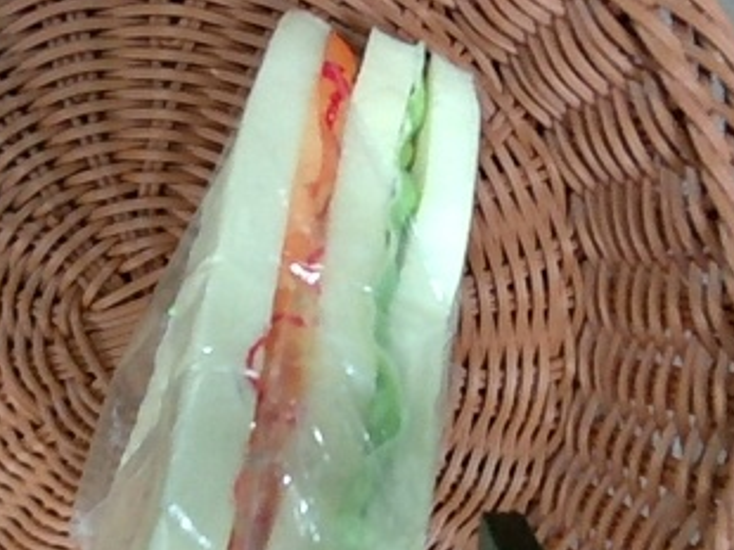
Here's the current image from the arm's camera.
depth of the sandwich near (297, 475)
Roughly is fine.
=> 155 millimetres
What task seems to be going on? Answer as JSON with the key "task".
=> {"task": "picking up or placing a wrapped sandwich in a basket"}
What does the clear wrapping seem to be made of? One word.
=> Plastic
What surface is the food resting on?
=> A brown woven basket
